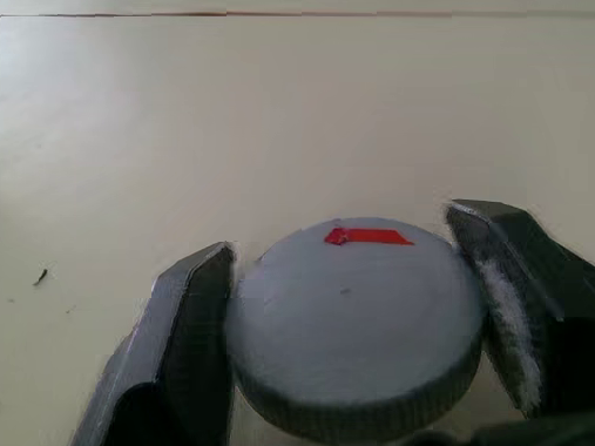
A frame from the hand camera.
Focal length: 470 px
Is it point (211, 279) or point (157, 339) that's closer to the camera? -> point (157, 339)
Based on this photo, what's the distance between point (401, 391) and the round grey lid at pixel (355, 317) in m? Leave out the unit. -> 0.015
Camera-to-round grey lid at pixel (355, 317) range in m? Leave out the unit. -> 0.078
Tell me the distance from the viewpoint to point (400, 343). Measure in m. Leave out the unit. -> 0.074
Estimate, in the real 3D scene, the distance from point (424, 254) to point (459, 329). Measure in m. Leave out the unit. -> 0.018
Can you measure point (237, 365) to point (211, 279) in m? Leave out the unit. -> 0.019
